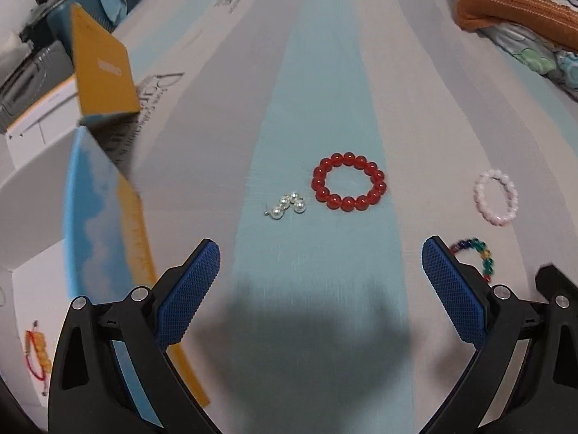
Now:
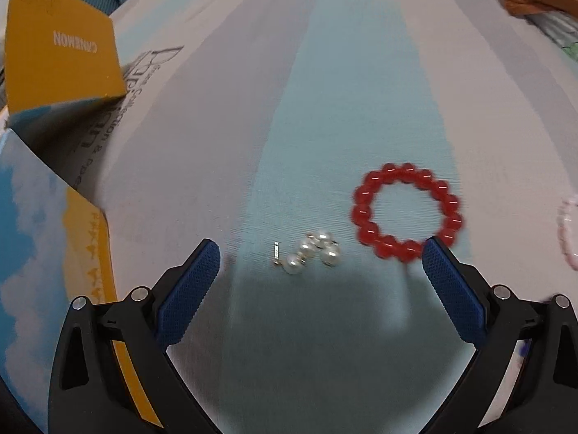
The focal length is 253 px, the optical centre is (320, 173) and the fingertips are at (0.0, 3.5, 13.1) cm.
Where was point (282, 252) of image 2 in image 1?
[269, 206]
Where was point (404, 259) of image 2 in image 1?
[346, 208]
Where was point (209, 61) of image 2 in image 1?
[208, 86]
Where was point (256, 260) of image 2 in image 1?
[253, 212]
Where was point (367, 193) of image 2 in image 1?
[322, 171]
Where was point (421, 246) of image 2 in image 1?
[356, 201]
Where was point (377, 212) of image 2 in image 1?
[328, 182]
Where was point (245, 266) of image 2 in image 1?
[246, 217]
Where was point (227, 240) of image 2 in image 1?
[234, 203]
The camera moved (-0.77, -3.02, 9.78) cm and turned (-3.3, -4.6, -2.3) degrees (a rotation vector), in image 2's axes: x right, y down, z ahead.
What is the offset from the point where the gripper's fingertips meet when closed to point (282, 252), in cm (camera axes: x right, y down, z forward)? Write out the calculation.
Match in image 1: (269, 206)
Lens distortion: small
With the camera's turn undone = (269, 206) rotated by (3.3, 4.6, 2.3) degrees = (289, 189)
Parallax in y = 189 - 252 = -63 px
Pixels from centre = 189 - 173 = 16 px
Depth = (focal length * move down - pixels from centre * move ahead) / parallax = (253 * (-3.02) - 16 * 9.78) / (-63) = (-764.06 - 156.48) / (-63) = -920.54 / (-63) = 14.6 cm
Right of the camera ~ -2.3 cm
Down from the camera ~ 4.8 cm
Offset = (right, down, depth) - fingertips = (-2.3, 4.8, 14.6) - (0.0, 3.5, 13.1) = (-2.3, 1.3, 1.5) cm
Is that point where the fingertips would close? maybe
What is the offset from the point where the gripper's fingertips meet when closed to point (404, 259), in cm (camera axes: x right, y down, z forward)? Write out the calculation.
Match in image 1: (346, 208)
Lens distortion: too large to triangulate
Depth ~ 13.8 cm
Right of the camera ~ 5.0 cm
Down from the camera ~ 5.1 cm
Offset = (right, down, depth) - fingertips = (5.0, 5.1, 13.8) - (0.0, 3.5, 13.1) = (5.0, 1.6, 0.7) cm
Is that point where the fingertips would close? no
